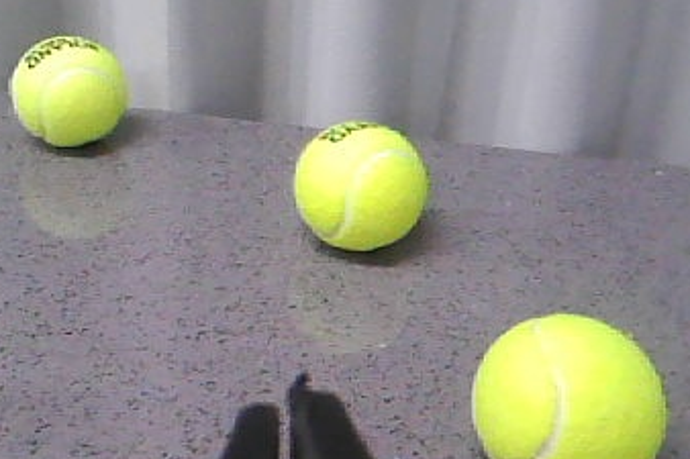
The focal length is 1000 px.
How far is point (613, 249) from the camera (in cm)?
53.9
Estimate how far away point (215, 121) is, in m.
0.666
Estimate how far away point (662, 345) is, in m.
0.463
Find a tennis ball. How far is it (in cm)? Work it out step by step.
Position in the image: (568, 404)
Edges: (472, 409), (664, 409)
Span in the image = 664 - 472 = 192 px
Actual span ~ 6.6 cm
Depth = focal length * actual span / span in the image = 1000 * 6.6 / 192 = 34.4 cm
